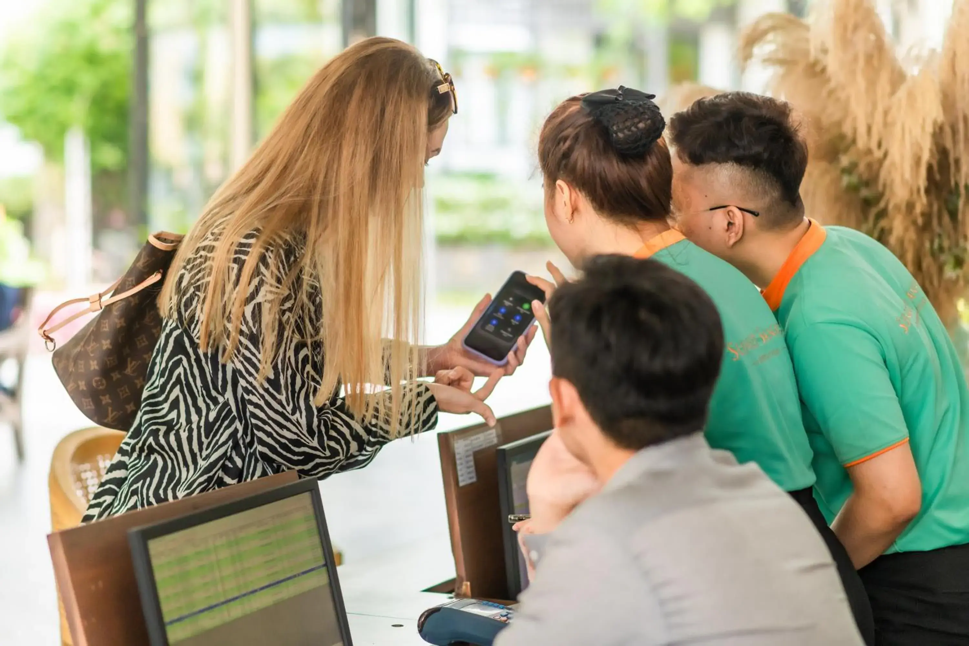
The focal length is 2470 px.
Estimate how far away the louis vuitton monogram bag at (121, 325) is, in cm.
344.5
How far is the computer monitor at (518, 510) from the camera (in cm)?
354.2
